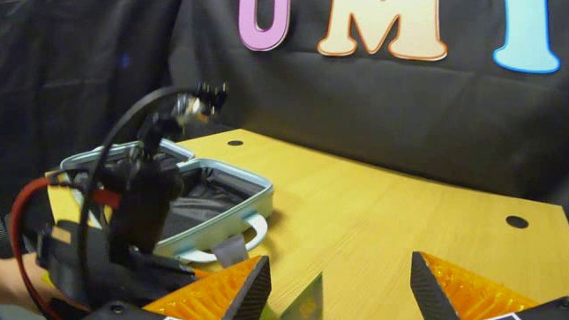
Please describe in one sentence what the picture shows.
An open, pale suitcase with a dark lining rests on a yellow wooden table, with a robotic arm in front of it, orange-padded gripper fingers at the lower edge, and colourful letters on a black cloth behind.
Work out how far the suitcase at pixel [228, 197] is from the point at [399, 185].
40.4 cm
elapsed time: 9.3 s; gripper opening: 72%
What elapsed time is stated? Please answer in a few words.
9.3 s
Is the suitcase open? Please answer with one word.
Yes
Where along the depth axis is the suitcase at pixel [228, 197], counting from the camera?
57.7 cm
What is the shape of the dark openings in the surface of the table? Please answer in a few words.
Round or oval
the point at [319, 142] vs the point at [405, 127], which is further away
the point at [319, 142]
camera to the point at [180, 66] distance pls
105.6 cm
